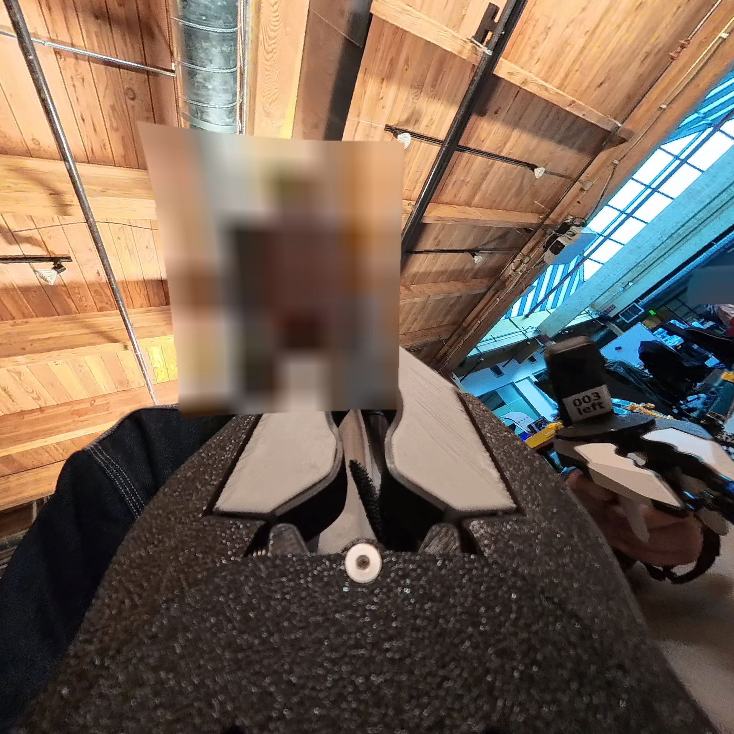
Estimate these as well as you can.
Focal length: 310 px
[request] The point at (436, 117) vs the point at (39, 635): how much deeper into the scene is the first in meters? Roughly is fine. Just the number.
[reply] 2.5
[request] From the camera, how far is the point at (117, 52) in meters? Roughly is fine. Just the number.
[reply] 1.6
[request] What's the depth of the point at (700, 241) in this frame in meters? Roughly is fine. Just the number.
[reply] 4.8
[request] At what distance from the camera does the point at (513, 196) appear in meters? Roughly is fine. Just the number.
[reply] 4.2
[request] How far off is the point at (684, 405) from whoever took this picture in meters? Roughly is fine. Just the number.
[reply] 2.7
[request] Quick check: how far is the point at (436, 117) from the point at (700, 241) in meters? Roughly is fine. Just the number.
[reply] 5.0
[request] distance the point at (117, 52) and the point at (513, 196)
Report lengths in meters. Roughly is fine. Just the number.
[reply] 4.2
